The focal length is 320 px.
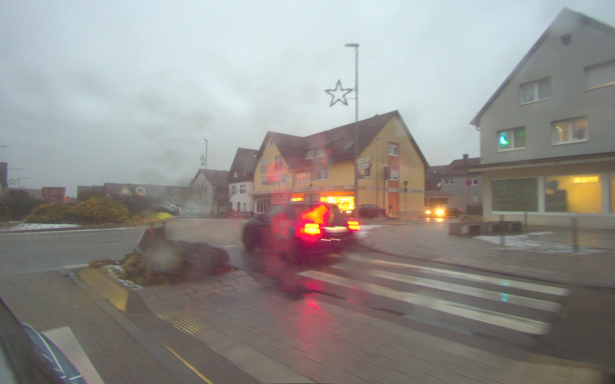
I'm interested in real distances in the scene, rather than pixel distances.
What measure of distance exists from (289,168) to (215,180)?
101 feet

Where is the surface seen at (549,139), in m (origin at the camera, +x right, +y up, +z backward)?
(14.86, 3.01, -19.28)

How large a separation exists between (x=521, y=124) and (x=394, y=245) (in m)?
16.7

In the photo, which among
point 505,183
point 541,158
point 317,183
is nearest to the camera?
point 541,158

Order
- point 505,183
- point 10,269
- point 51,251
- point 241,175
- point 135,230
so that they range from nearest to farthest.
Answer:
1. point 10,269
2. point 51,251
3. point 135,230
4. point 505,183
5. point 241,175

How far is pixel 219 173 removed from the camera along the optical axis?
241 ft

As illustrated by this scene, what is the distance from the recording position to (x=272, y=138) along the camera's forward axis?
4726 cm

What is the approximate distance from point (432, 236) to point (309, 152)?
29.9m

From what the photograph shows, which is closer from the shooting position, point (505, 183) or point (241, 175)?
point (505, 183)

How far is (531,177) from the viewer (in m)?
20.1

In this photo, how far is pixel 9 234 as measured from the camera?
12.4 metres

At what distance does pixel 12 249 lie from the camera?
9433 mm

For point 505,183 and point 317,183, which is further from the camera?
point 317,183

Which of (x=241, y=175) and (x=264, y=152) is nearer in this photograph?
(x=264, y=152)

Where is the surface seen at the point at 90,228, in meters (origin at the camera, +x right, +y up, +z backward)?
(-9.42, -1.62, -14.20)

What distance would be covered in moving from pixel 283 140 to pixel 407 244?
4004 cm

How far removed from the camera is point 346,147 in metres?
36.7

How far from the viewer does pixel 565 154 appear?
60.9ft

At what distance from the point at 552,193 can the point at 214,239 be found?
19.8 meters

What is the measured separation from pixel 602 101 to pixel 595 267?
1608 cm

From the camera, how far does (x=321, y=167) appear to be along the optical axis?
126 feet

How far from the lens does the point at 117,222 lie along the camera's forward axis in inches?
614

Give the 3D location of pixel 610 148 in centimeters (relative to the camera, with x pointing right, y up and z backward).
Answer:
(1638, 221, -1701)
